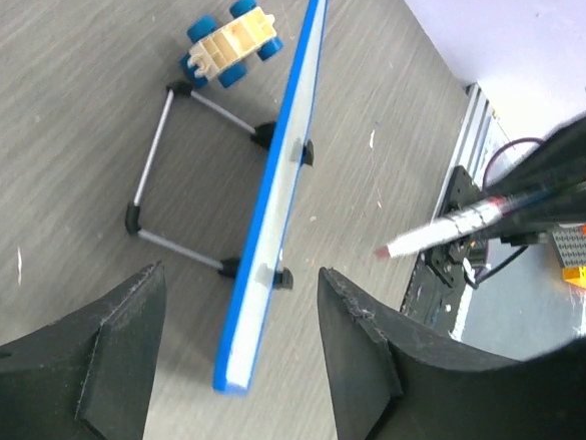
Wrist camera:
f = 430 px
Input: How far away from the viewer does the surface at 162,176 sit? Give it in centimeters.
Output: Estimated at 37.3 cm.
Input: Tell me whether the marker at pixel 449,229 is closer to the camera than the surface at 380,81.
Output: Yes.
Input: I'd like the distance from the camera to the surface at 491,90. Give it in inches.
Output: Estimated at 32.9 in.
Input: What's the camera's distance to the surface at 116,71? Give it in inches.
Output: I'd say 14.2 in.
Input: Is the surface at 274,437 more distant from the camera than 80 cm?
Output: No.
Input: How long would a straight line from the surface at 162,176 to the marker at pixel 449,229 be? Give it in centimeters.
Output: Close to 24.5 cm.
